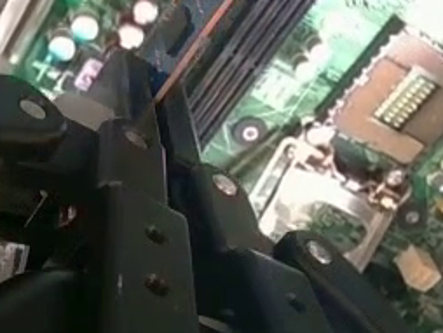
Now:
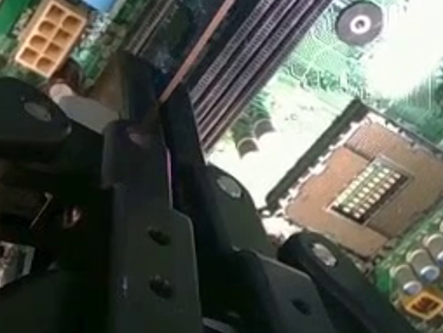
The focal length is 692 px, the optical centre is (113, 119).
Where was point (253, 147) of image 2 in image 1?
[305, 60]
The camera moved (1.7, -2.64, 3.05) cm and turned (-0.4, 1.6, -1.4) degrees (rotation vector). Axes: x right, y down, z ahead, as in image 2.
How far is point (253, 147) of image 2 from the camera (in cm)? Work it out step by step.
Same point in image 1: (305, 60)
Lens distortion: small
Without the rotation = (305, 60) rotated by (0.4, -1.6, 1.4) degrees = (286, 60)
Shift in y = 60 - 147 = -87 px
Pixels from centre = 60 - 119 = -59 px
Depth = (focal length * move down - pixels from centre * move ahead) / shift = (692 * (-2.64) - (-59) * 3.05) / (-87) = (-1826.88 - (-179.95)) / (-87) = -1646.93 / (-87) = 18.9 cm
